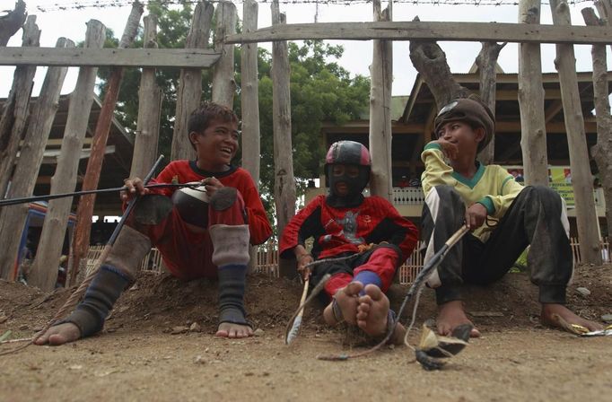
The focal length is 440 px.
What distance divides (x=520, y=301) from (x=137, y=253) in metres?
2.24

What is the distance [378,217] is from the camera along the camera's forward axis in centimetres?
284

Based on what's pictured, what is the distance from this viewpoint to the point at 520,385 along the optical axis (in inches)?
46.0

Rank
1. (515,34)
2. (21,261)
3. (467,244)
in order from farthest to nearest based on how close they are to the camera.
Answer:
(21,261) → (515,34) → (467,244)

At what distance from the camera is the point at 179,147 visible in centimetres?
340

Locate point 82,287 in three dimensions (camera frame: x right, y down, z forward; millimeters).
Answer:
(-1056, 408, 2072)

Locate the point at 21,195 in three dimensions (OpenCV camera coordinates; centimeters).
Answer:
(-231, -5, 357)

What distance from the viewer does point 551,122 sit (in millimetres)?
12195

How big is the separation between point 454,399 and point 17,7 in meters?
4.69

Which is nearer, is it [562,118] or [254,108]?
[254,108]

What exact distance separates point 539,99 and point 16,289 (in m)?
4.18

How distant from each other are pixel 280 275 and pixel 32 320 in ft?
5.22

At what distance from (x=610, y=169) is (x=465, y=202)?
1.84 m

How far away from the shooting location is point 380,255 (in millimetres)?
2365

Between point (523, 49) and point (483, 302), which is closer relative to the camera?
point (483, 302)

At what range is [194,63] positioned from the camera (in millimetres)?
3516

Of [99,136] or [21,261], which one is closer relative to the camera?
[99,136]

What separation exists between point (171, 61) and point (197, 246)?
1.74 metres

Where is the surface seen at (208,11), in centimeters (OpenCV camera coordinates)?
(-83, -162, 375)

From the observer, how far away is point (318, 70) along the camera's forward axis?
15.2 meters

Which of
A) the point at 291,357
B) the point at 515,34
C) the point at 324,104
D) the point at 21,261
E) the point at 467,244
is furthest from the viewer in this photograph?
the point at 324,104

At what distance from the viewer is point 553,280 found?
6.84 ft

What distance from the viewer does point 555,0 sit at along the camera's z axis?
12.0 feet
